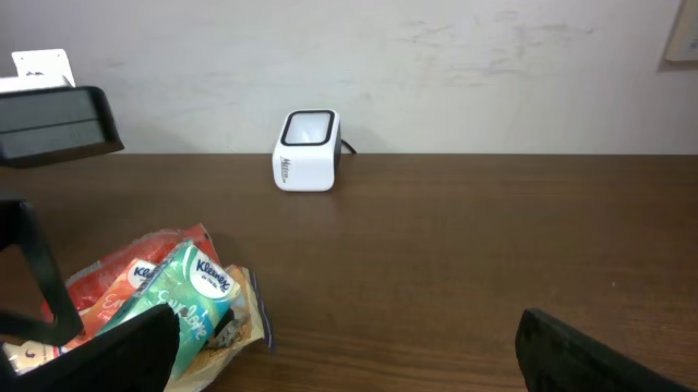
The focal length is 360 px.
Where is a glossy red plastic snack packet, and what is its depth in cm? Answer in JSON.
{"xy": [88, 283], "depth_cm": 31.1}
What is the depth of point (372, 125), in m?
0.61
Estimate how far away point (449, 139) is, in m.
0.60
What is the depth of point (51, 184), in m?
0.62
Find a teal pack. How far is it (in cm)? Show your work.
Position in the image: (190, 284)
Opposite edges: (142, 284), (206, 339)
Apparent span = sqrt((206 - 142)^2 + (339 - 284)^2) = 84 px
Actual span ≈ 5.5 cm
Distance from the camera = focal length * actual span / apparent span = 360 * 5.5 / 84 = 23.6 cm
